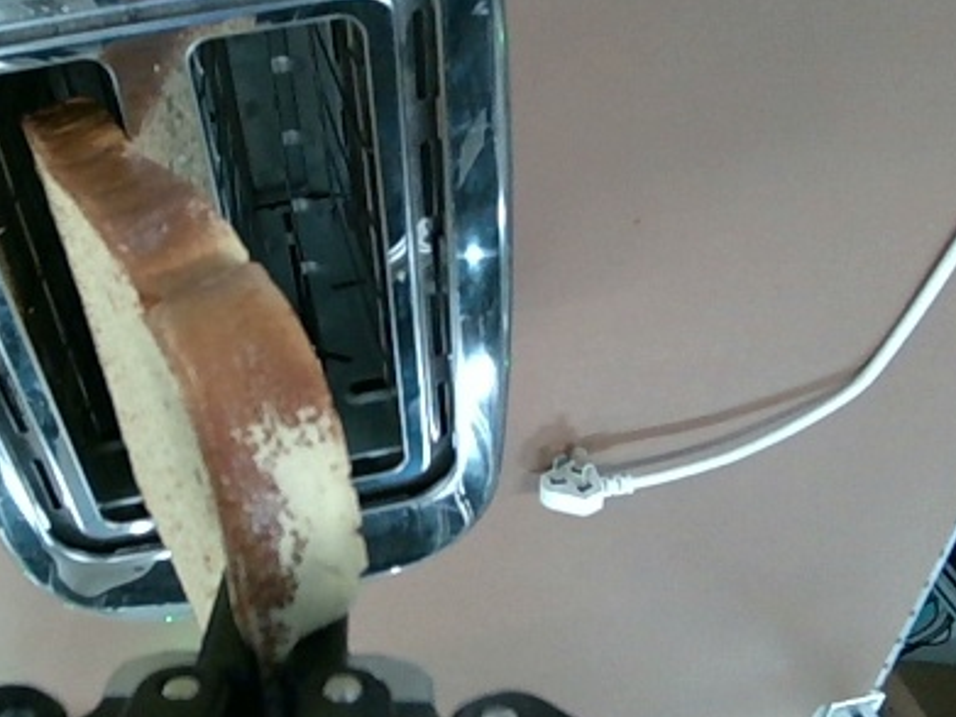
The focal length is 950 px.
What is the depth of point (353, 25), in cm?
19.9
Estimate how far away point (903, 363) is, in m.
0.561
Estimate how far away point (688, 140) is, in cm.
44.2
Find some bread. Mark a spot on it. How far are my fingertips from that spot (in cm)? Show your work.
Where the fingertips would meet: at (291, 618), depth ~ 16.4 cm
Bread: at (231, 427), depth ~ 12.2 cm
Ahead = object depth - fingertip depth = 12.2 - 16.4 = -4.2 cm
Right of the fingertips ~ -0.5 cm
Down from the fingertips ~ -4.0 cm
Total distance = sqrt(ahead**2 + right**2 + down**2) = sqrt((-4.2)**2 + (-0.5)**2 + (-4.0)**2) = 5.8 cm
